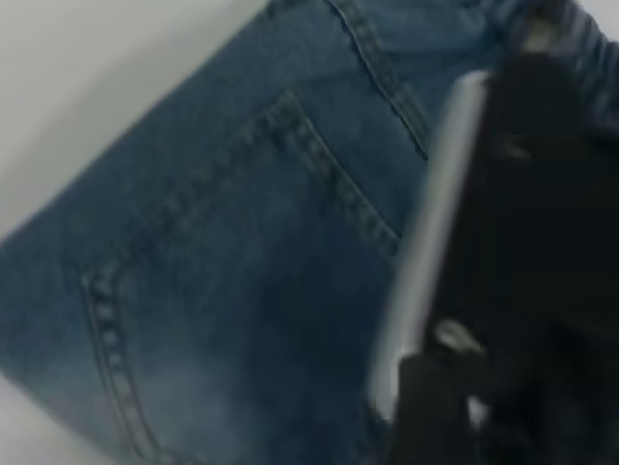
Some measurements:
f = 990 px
What's the camera's distance to the spot at column 26, row 128? (in mm) 391 mm.
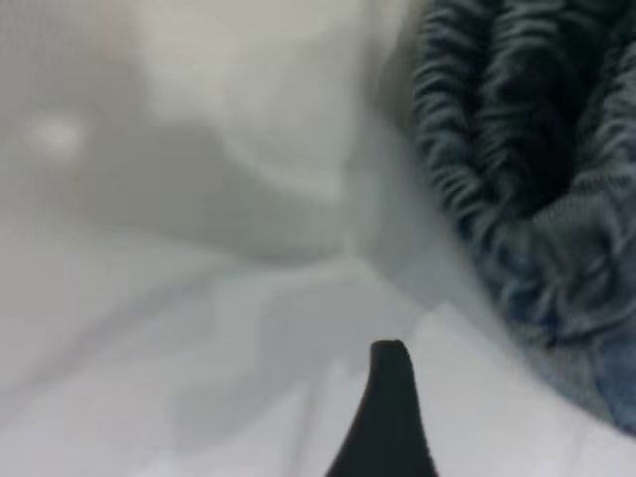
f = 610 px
What's the camera's distance to the spot at column 376, row 458? (in mm) 84 mm.
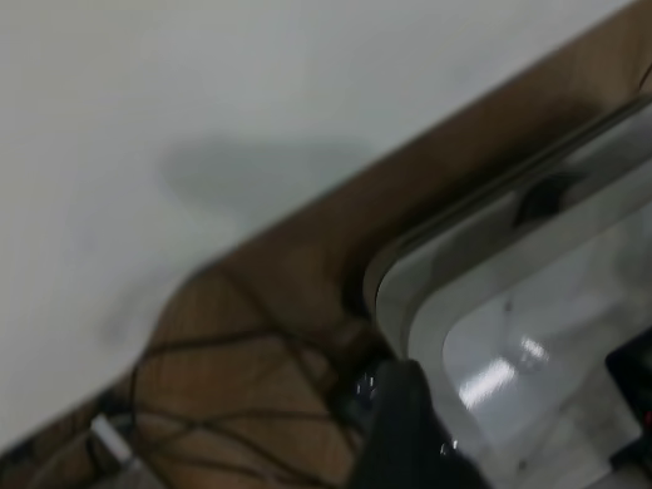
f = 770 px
What's the camera's distance to the pale rounded base plate at column 568, row 306? (in mm) 738 mm.
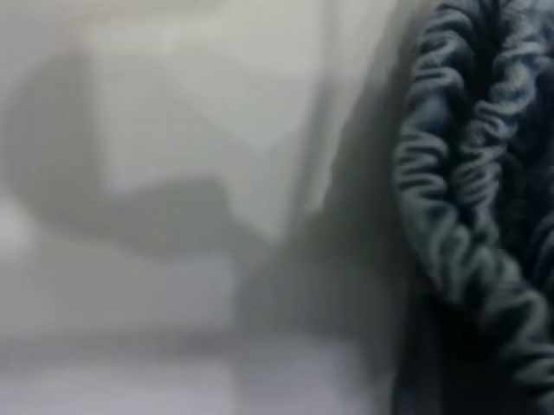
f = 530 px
What's the camera's distance to the spot at column 515, row 307? (in mm) 101 mm.
